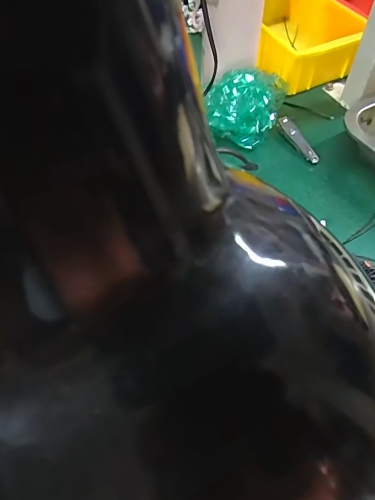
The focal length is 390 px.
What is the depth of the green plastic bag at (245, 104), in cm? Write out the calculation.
Edge pixels: (257, 69), (228, 140)
Actual size ≈ 8.9 cm
Size in the image = √((257 - 228)² + (140 - 69)²) = 77 px
Depth = focal length · actual size / size in the image = 390 · 8.9 / 77 = 45.1 cm
